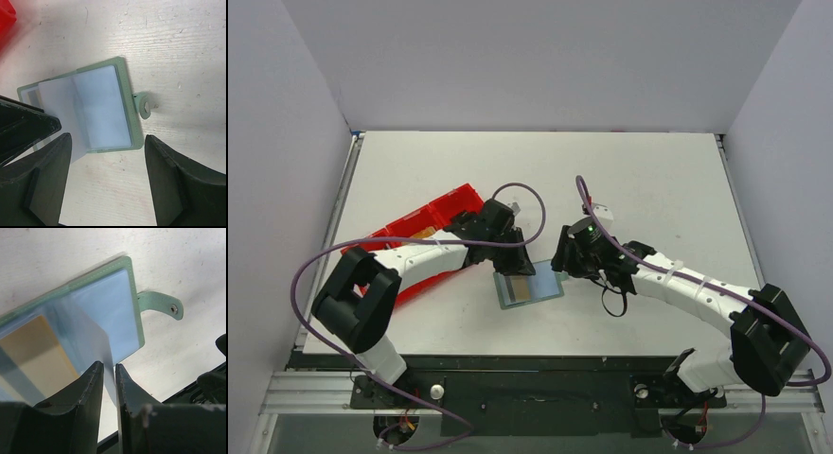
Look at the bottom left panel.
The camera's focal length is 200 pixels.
**How far does the thin pale-blue credit card at [96, 334] lie from the point of view of this shot, in millimeters? Reply in plain English.**
The distance between the lens and the thin pale-blue credit card at [96, 334] is 153 mm.

**Give the horizontal offset in the image from the fingertips to the thin pale-blue credit card at [96, 334]. (in millimeters) Reply in plain English.**
The sideways correction needed to align the end effector with the thin pale-blue credit card at [96, 334] is 10 mm left.

